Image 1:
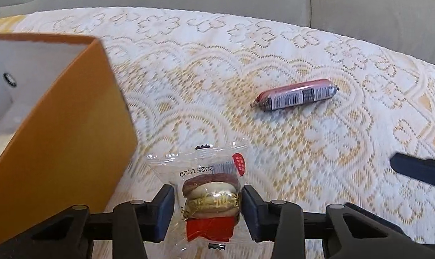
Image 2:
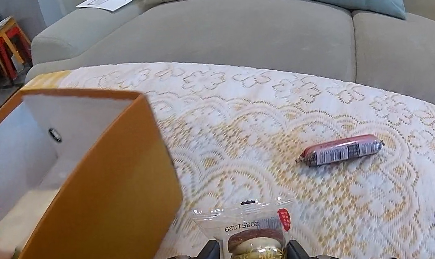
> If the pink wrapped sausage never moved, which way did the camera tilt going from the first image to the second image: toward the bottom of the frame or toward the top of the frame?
Toward the top of the frame.
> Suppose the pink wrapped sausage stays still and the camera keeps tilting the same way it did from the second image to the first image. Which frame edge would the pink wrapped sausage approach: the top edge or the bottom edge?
The top edge.
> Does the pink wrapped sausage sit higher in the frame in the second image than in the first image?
No.
